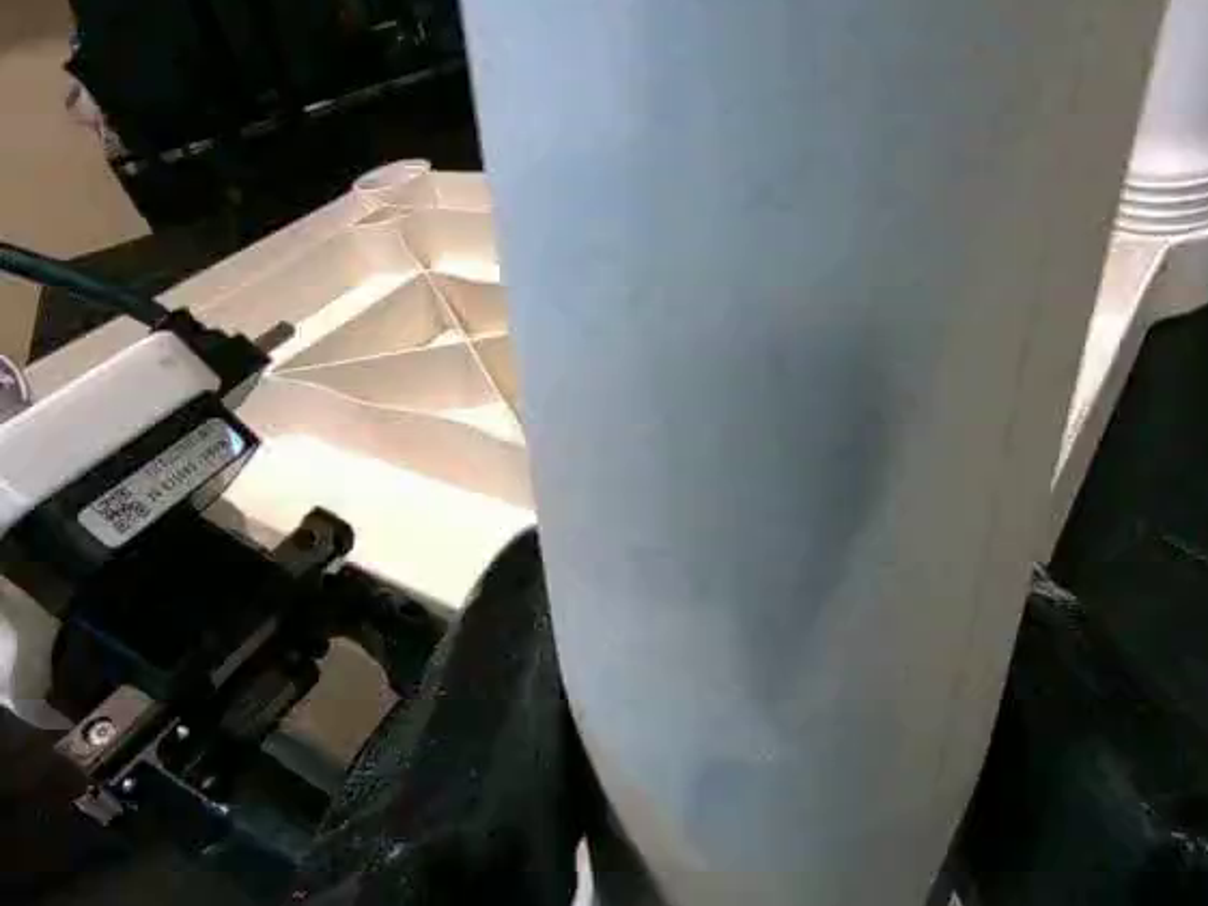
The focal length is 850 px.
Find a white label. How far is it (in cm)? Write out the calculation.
Location: (121, 513)
Opposite edges: (93, 533), (236, 430)
Span in the image = √((236 - 93)² + (533 - 430)²) = 176 px
Physical span ≈ 3.7 cm
Depth = focal length × physical span / span in the image = 850 × 3.7 / 176 = 17.9 cm
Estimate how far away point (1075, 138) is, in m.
0.046
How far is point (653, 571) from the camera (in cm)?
5.7
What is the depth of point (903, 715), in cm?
6.2
